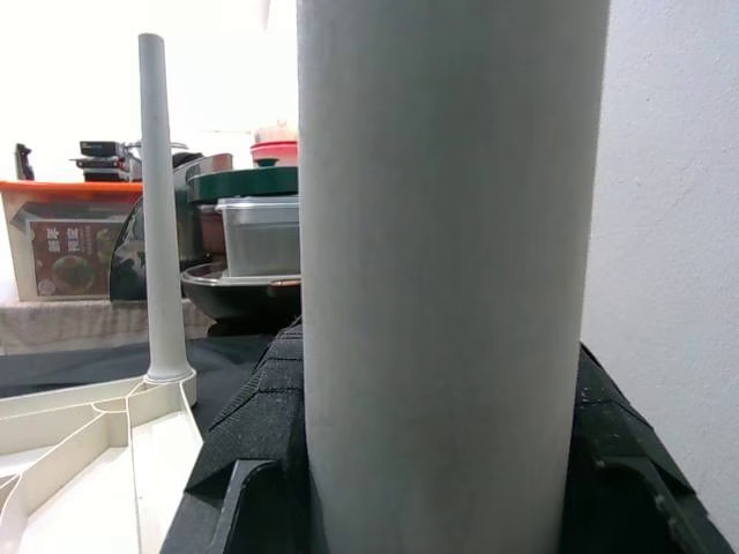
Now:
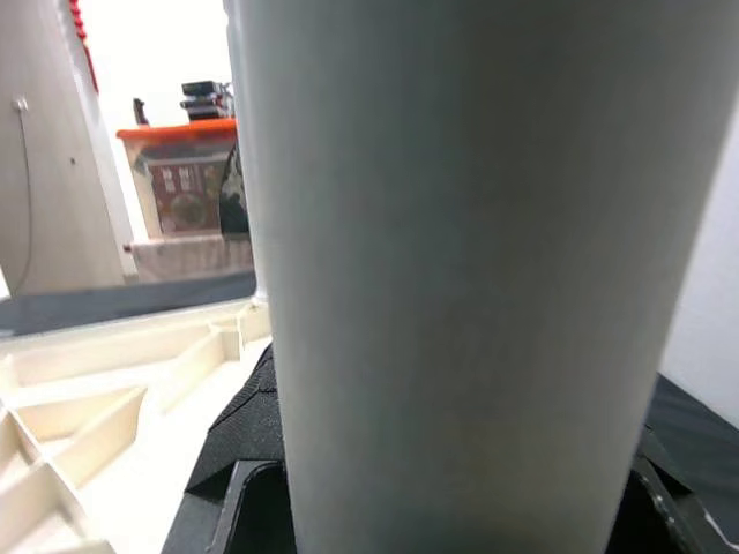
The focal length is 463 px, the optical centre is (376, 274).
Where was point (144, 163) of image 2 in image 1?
[26, 219]
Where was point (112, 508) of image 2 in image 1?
out of view
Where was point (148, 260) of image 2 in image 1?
[16, 325]
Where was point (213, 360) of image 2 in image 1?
[94, 447]
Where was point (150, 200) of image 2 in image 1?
[28, 258]
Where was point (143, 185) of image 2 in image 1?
[21, 242]
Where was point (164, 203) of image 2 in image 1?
[45, 263]
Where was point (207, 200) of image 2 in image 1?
[96, 263]
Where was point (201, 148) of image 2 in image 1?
[96, 209]
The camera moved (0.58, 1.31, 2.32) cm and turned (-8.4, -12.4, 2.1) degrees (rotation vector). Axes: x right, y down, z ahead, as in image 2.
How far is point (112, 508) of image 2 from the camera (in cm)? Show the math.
In image 1: out of view, so can't triangulate
Depth: about 27.8 cm
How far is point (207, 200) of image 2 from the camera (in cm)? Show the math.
In image 1: (96, 263)
Lens distortion: small
Corrected for the turn = (96, 263) rotated by (8.4, 12.4, -2.1) degrees = (215, 206)
Shift in x = 215 - 207 = 8 px, too small to triangulate
Depth: about 107.0 cm
